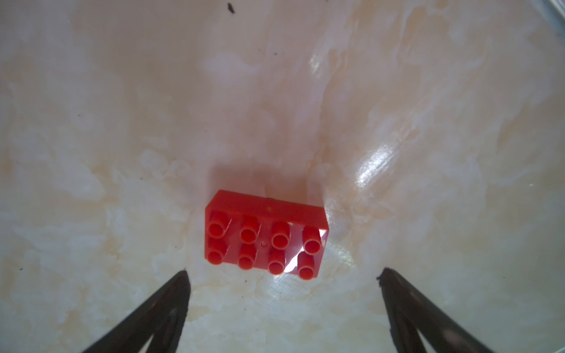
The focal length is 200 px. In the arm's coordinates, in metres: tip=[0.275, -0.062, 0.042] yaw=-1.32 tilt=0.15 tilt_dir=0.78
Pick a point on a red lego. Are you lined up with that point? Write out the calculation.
Red lego: at (263, 233)
Spot straight below the gripper: (283, 264)
Error right in the image ≈ -0.011 m
Error up in the image ≈ 0.015 m
Image right, in the arm's axes = (cos(yaw), sin(yaw)) = (cos(-1.32), sin(-1.32)) = (0.248, -0.969)
Image up, in the arm's axes = (-sin(yaw), cos(yaw)) = (0.969, 0.248)
Move = error right * image right + error up * image up = -0.011 * (0.248, -0.969) + 0.015 * (0.969, 0.248) = (0.012, 0.014) m
Goal = tip + move = (0.275, -0.062) + (0.012, 0.014) = (0.287, -0.048) m
Length of the move = sqrt(0.012^2 + 0.014^2) = 0.018 m
Lined up (within 0.02 m)? 0.018 < 0.02, so yes
